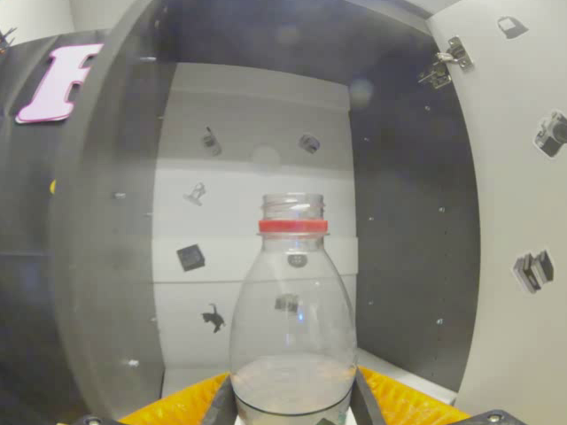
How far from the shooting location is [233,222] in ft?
1.532

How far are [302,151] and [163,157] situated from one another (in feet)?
0.847

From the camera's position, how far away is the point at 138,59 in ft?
0.648

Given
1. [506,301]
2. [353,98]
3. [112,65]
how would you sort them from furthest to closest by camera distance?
[353,98] > [506,301] > [112,65]

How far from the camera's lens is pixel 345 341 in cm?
10.7

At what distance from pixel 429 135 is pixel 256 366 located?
1.286 ft

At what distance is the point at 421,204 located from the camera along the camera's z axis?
375mm

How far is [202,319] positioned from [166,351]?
97 millimetres

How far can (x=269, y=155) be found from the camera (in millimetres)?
513

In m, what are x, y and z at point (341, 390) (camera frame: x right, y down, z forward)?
(0.025, 0.090, 0.101)

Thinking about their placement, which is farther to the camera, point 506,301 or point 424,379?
point 424,379

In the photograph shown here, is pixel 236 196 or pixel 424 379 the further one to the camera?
pixel 236 196

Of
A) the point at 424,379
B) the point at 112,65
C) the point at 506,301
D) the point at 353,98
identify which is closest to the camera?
the point at 112,65

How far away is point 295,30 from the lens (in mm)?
365

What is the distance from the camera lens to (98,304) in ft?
0.491

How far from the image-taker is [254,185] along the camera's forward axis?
49.4 cm

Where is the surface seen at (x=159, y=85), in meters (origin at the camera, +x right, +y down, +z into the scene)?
(-0.178, -0.211, 0.343)

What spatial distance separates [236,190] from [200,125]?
0.157m

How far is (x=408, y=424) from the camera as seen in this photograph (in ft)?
0.223

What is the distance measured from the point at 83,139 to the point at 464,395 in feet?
1.534

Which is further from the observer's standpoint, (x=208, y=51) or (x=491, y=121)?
(x=208, y=51)

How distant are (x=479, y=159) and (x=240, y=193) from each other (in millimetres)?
372

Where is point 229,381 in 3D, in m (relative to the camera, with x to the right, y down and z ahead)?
(-0.028, 0.093, 0.114)
